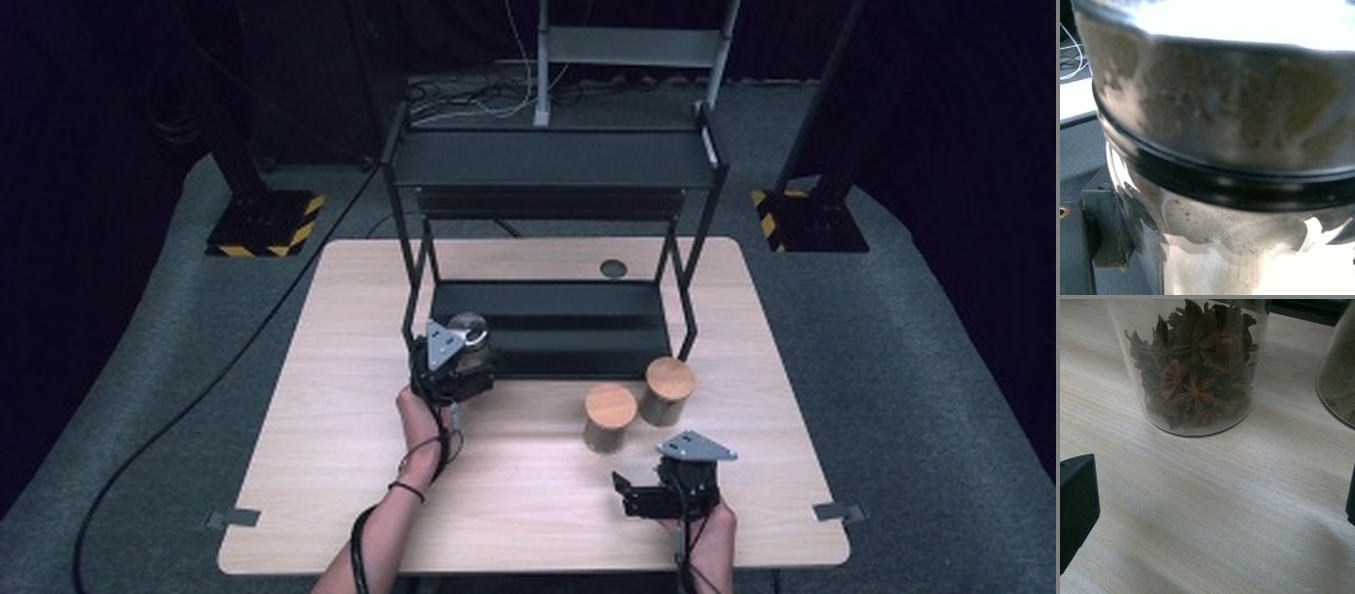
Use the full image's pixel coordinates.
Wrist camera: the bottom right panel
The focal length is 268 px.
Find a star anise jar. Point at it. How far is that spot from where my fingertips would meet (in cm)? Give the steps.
Where the fingertips would meet: at (1219, 462), depth: about 11.2 cm
Star anise jar: at (1196, 367), depth: about 10.4 cm
Ahead = object depth - fingertip depth = 10.4 - 11.2 = -0.8 cm
Right of the fingertips: about -0.9 cm
Down from the fingertips: about -3.7 cm
Total distance = sqrt(ahead^2 + right^2 + down^2) = sqrt((-0.8)^2 + (-0.9)^2 + (-3.7)^2) = 3.9 cm
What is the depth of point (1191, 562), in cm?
10.1
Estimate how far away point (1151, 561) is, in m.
0.10
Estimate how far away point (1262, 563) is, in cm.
9.9
